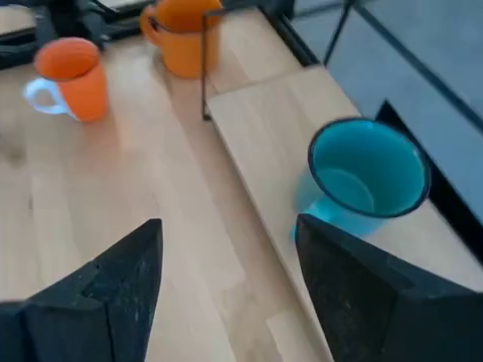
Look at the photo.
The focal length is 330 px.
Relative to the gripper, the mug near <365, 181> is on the right.
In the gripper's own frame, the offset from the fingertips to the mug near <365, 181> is 18.4 cm right, 7.5 cm down and 25.5 cm forward.
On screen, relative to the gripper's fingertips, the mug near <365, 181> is higher.
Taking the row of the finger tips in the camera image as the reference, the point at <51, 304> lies below it.
